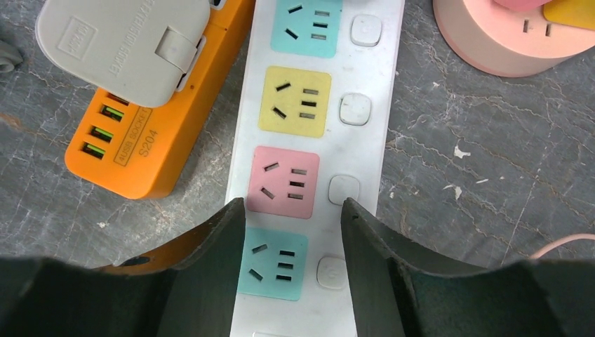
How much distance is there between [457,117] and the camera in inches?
7.63

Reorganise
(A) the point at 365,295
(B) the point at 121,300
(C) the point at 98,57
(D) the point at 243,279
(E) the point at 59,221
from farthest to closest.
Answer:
(E) the point at 59,221 → (D) the point at 243,279 → (C) the point at 98,57 → (A) the point at 365,295 → (B) the point at 121,300

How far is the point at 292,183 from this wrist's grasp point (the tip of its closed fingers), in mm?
10

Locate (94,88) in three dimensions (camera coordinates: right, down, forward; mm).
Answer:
(-128, -51, 190)

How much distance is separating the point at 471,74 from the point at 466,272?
0.575 ft

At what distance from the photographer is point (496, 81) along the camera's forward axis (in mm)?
196

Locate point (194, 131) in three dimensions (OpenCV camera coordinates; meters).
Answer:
(-0.060, -0.022, 0.178)

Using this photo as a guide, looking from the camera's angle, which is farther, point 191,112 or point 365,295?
point 191,112

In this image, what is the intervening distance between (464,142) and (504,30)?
6.6cm

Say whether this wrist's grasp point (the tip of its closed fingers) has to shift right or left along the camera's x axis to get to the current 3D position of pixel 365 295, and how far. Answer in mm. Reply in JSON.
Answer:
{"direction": "right", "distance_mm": 24}

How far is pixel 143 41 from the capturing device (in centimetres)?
13.4

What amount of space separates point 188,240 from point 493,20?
0.192m

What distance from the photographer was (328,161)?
0.154 metres

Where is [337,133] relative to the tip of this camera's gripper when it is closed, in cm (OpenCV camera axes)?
(2.3, -3.5, 0.6)

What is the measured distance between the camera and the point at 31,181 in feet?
0.609

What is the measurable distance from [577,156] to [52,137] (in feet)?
1.093

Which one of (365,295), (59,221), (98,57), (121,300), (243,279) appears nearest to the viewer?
(121,300)

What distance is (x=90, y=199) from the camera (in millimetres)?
186

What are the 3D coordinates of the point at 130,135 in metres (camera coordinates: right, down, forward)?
(-0.086, -0.018, 0.157)

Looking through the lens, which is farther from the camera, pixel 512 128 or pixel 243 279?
pixel 512 128

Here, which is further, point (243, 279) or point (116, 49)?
point (243, 279)

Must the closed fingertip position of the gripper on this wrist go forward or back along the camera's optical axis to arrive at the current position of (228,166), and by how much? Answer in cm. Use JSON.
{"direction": "forward", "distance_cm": 3.9}

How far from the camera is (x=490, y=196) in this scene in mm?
191

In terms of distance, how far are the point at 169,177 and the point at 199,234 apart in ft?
0.281

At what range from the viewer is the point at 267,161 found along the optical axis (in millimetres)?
154

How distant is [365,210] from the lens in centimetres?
12.4

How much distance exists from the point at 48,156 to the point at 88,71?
9.8 cm
